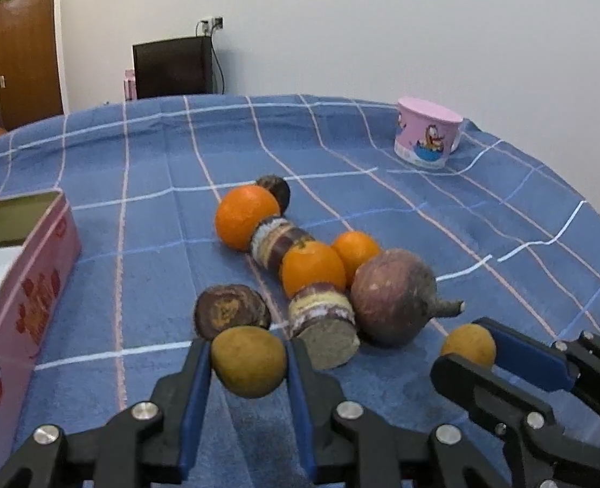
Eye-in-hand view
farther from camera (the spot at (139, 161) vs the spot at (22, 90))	the spot at (22, 90)
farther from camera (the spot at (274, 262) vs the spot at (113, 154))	the spot at (113, 154)
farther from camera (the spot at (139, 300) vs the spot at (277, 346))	the spot at (139, 300)
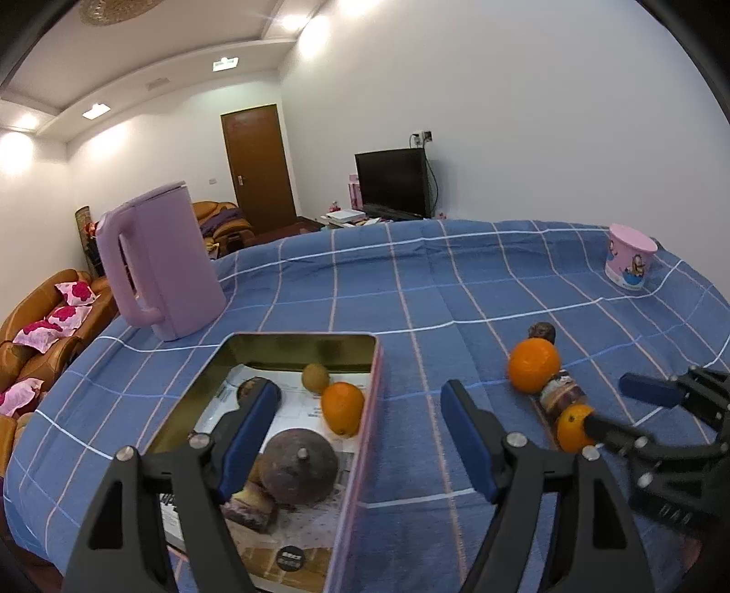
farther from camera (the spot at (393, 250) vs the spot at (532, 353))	the spot at (393, 250)
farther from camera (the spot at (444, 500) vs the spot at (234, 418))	the spot at (444, 500)
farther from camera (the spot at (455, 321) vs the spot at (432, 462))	the spot at (455, 321)
